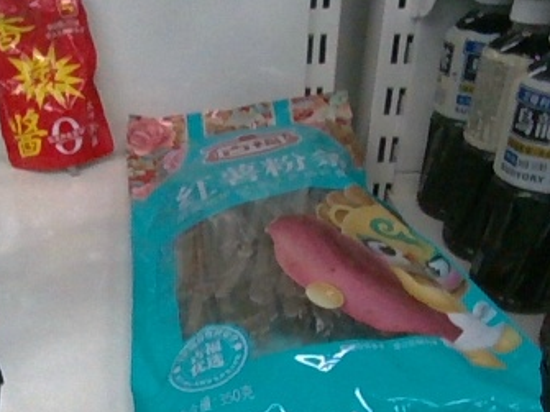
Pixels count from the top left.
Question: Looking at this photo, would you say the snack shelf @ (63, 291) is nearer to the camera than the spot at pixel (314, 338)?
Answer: no

